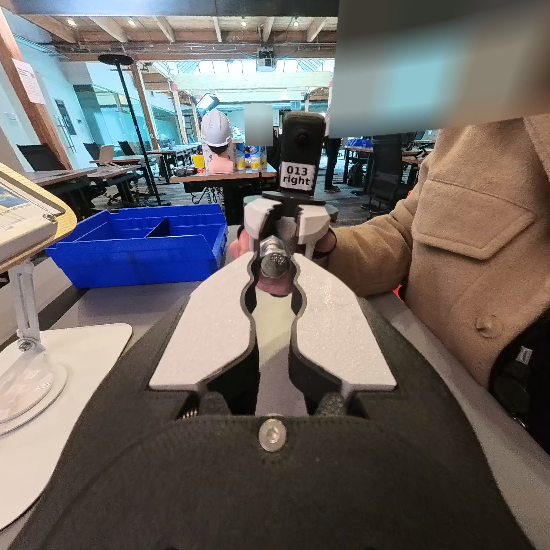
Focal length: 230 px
What distance separates the point at x=205, y=244 from the camera?
A. 41 centimeters
B. 19 centimeters
C. 9 centimeters
D. 89 centimeters
A. 41 centimeters
Estimate how far from the lens the point at x=245, y=190 is.
A. 211 centimeters
B. 354 centimeters
C. 594 centimeters
A. 211 centimeters
Q: distance between the point at x=75, y=198 and the point at x=503, y=448?
A. 370 centimeters
B. 234 centimeters
A. 370 centimeters
Estimate, in the real 3D scene, the distance from the point at x=495, y=457 to the point at x=245, y=190.
A. 218 centimeters
B. 357 centimeters
A. 218 centimeters
Quick one: depth of the point at x=75, y=198?
A. 568 centimeters
B. 269 centimeters
C. 127 centimeters
B. 269 centimeters
From this vantage point, how far off is the point at x=390, y=157?
A. 148 centimeters
B. 231 centimeters
B. 231 centimeters
Give the depth of the point at x=495, y=457 relative to the camera.
A. 34 centimeters
B. 57 centimeters
C. 20 centimeters
C. 20 centimeters
